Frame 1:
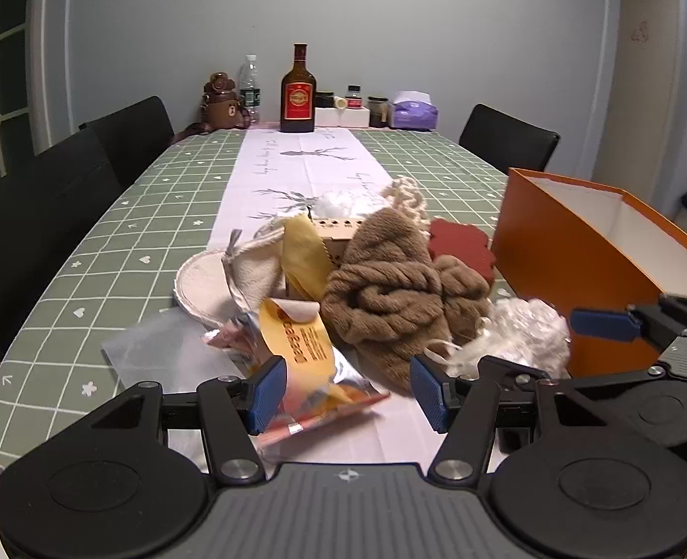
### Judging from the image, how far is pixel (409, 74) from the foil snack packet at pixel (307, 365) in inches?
Roughly 44.7 inches

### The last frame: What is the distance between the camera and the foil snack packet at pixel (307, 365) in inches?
Roughly 8.7 inches

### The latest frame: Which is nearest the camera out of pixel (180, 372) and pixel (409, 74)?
Pixel (180, 372)

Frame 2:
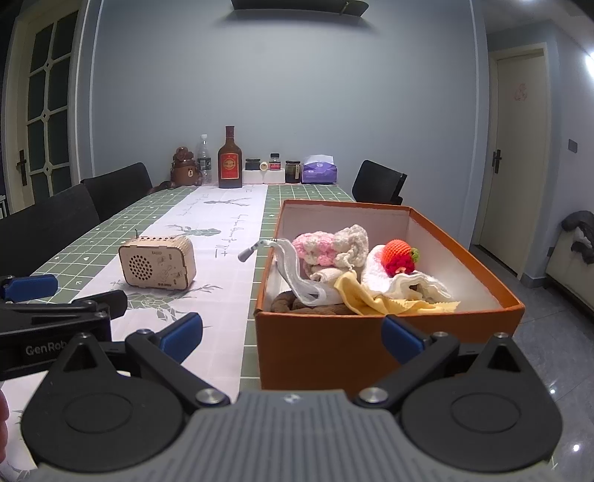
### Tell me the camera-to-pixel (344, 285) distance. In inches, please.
Roughly 10.2 inches

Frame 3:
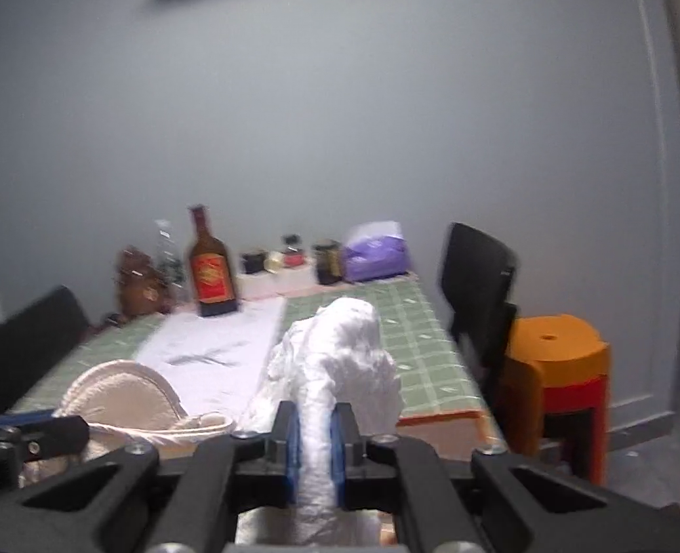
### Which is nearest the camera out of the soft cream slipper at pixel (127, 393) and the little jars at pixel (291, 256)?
The soft cream slipper

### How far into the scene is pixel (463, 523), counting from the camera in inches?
Roughly 2.5 inches

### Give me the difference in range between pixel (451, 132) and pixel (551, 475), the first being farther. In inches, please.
Roughly 42.9 inches

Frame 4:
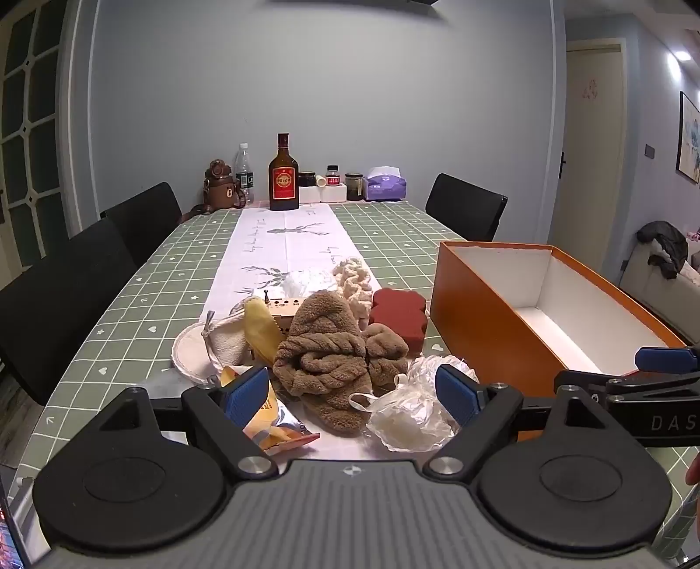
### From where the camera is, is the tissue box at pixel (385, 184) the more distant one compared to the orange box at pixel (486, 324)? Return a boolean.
True

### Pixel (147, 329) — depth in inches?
Roughly 16.3 inches

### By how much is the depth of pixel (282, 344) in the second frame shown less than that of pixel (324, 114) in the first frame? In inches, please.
33.1 inches

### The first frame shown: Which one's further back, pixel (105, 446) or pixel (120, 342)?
Pixel (120, 342)

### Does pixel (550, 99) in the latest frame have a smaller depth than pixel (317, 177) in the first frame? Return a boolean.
False

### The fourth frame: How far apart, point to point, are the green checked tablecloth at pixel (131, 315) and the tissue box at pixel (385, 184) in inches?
Roughly 37.7 inches

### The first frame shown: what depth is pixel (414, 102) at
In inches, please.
Roughly 41.8 inches

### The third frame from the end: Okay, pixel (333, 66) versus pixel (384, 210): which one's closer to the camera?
Pixel (384, 210)

